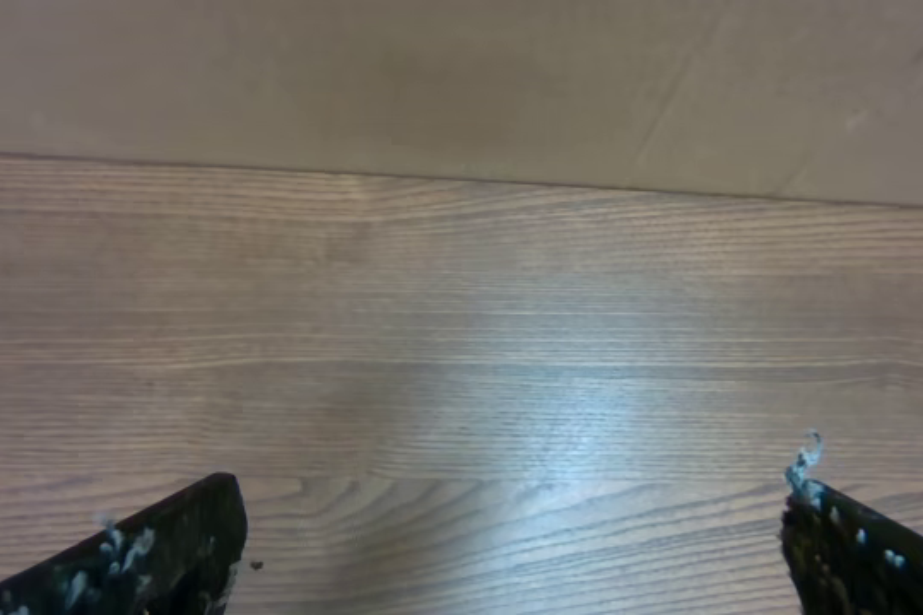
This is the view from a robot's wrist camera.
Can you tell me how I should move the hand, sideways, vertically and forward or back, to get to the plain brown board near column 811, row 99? Right 207 mm, up 33 mm and forward 345 mm
